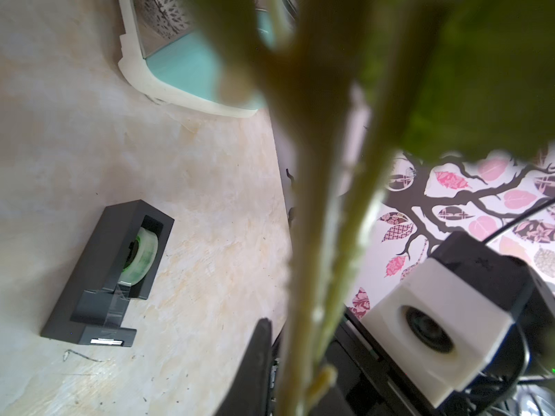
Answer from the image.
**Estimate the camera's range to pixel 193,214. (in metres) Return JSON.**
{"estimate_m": 0.356}

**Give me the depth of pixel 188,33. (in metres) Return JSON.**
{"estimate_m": 0.231}

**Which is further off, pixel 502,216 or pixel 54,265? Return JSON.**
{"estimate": "pixel 502,216"}

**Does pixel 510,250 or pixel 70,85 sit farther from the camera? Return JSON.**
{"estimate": "pixel 510,250"}

